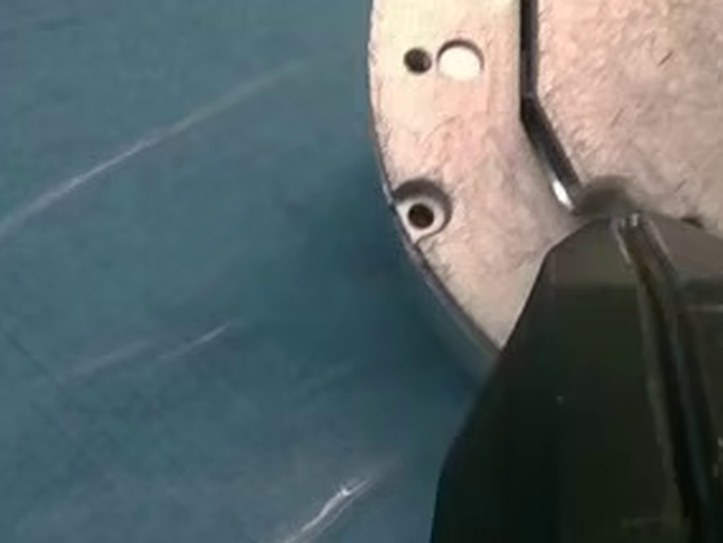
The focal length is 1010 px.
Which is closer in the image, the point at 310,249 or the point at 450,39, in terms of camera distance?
the point at 450,39

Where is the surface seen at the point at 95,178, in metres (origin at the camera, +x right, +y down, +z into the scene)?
(-0.042, -0.015, 0.167)

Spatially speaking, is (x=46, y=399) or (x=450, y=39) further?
(x=46, y=399)

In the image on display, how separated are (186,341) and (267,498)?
2.7cm

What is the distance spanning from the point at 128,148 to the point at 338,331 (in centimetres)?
5.1

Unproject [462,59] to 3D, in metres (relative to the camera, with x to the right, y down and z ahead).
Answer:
(0.012, -0.025, 0.118)

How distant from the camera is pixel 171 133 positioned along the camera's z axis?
0.173m

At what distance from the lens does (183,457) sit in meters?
0.137

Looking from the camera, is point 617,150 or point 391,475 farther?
point 391,475

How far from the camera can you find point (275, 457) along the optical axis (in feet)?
0.449

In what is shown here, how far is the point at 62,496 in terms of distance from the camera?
0.135m

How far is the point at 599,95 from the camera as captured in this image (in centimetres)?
11.0

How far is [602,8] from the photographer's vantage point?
114 millimetres

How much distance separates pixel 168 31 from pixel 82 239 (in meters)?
0.049

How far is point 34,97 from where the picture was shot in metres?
0.179

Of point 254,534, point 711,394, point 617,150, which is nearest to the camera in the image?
point 711,394

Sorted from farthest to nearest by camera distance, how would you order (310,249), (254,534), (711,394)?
1. (310,249)
2. (254,534)
3. (711,394)

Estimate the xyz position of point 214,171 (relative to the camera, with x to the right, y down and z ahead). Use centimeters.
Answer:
(-2.3, -1.6, 16.7)

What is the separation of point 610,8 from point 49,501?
0.302 feet

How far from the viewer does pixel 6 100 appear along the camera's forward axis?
179 millimetres

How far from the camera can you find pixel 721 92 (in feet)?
0.359

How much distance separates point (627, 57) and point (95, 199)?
9.0 centimetres
